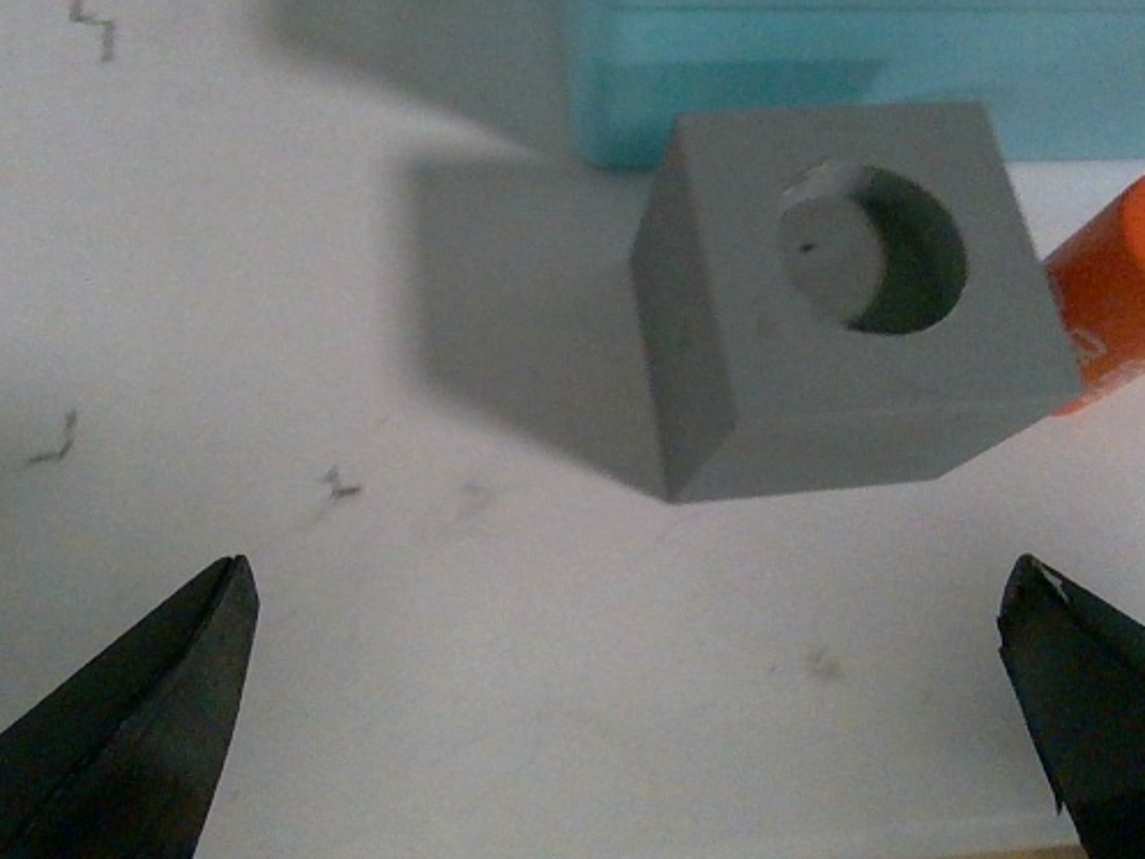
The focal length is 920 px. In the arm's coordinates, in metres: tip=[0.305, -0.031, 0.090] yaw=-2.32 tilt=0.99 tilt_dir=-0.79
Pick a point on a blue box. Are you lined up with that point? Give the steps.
Blue box: pixel (1104, 54)
Spot straight below the gripper: (503, 727)
Gap right in the image ≈ 0.175 m
Gap up in the image ≈ 0.191 m
Image right, in the arm's axes = (cos(yaw), sin(yaw)) = (cos(-2.32), sin(-2.32)) = (-0.681, -0.732)
Image up, in the arm's axes = (-sin(yaw), cos(yaw)) = (0.732, -0.681)
Move = gap right * image right + gap up * image up = 0.175 * (-0.681, -0.732) + 0.191 * (0.732, -0.681) = (0.021, -0.258) m
New position = tip + move = (0.305, -0.031) + (0.021, -0.258) = (0.326, -0.289) m
Distance to move = sqrt(0.021^2 + (-0.258)^2) = 0.259 m
Lined up (within 0.02 m)? 0.259 >= 0.02, so no
